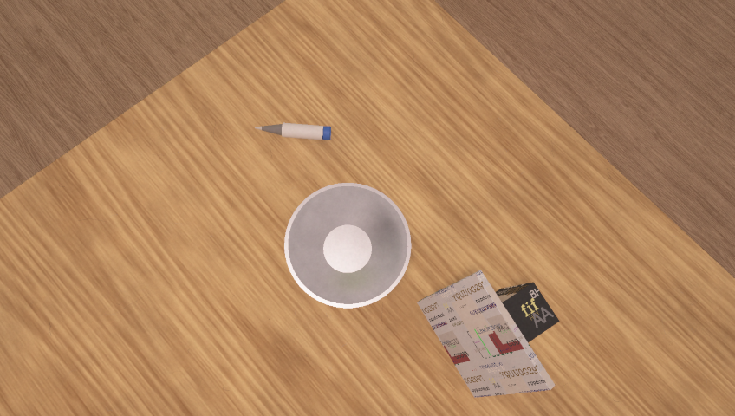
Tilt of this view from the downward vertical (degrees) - 15 deg
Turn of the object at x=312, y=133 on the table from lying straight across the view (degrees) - 3 deg
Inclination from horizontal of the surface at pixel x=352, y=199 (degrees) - 46 deg
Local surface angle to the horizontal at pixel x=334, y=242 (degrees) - 0 deg
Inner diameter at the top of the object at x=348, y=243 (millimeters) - 125 millimeters
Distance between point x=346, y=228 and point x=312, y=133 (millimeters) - 119 millimeters
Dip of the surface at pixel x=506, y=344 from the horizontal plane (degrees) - 67 deg
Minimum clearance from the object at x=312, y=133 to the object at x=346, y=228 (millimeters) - 72 millimeters
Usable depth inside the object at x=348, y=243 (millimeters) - 36 millimeters
